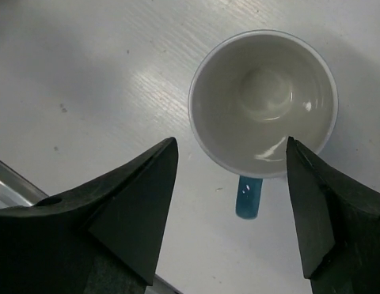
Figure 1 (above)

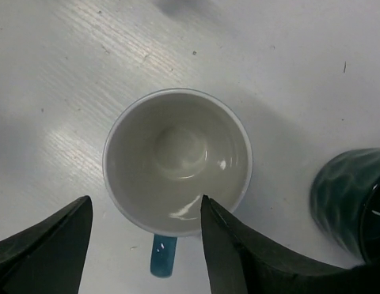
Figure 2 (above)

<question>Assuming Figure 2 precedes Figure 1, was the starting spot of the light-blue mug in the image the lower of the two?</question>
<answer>yes</answer>
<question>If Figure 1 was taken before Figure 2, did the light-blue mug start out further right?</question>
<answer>yes</answer>
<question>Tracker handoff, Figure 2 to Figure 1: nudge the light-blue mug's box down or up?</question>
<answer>up</answer>
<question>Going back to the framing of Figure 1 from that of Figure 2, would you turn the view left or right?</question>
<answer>left</answer>
